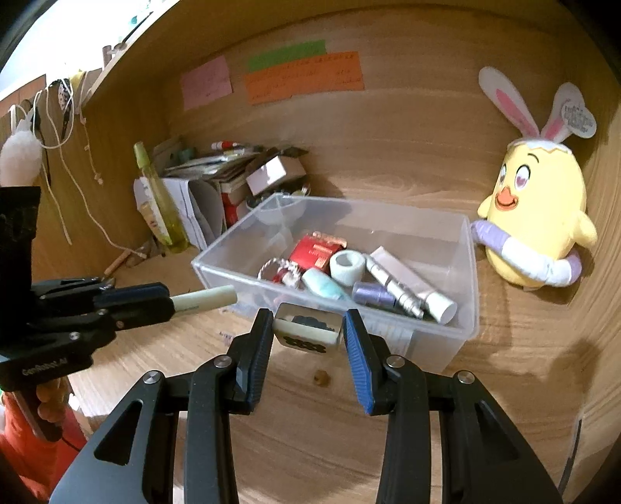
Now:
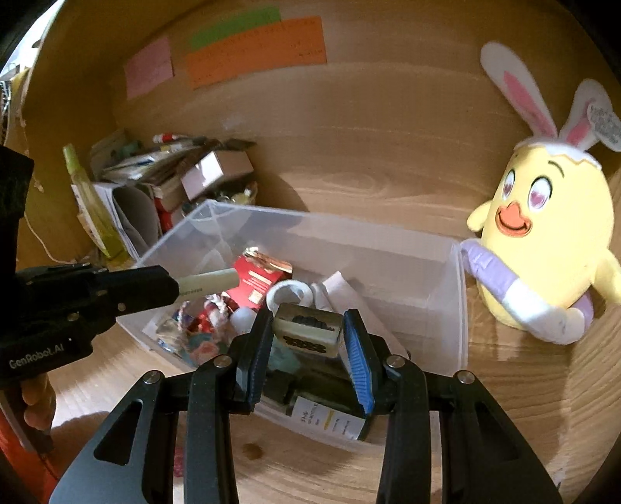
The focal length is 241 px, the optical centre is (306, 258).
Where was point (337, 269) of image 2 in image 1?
[380, 244]
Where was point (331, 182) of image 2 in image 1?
[370, 183]
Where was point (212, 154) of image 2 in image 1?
[276, 158]
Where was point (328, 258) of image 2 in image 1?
[372, 236]
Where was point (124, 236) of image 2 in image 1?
[193, 224]
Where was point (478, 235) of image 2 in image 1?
[485, 219]
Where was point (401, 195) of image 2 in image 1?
[425, 192]
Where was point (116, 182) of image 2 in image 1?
[186, 177]
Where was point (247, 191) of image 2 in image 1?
[304, 189]
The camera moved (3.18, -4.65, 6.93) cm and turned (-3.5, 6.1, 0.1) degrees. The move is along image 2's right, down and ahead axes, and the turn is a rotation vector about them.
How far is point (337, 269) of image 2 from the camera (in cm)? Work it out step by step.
Same point in image 1: (380, 244)
Lens distortion: small
Without the rotation = (380, 244) rotated by (3.5, -6.1, -0.1) degrees = (353, 230)
Parallax in y = 230 - 269 = -39 px
Pixels from centre = 230 - 258 = -28 px
Depth = (focal length * move down - pixels from centre * move ahead) / parallax = (241 * (-4.65) - (-28) * 6.93) / (-39) = (-1120.65 - (-194.04)) / (-39) = -926.61 / (-39) = 23.8 cm
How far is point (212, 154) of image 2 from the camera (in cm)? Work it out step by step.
Same point in image 1: (276, 158)
Lens distortion: too large to triangulate
Estimated depth ~ 25.2 cm
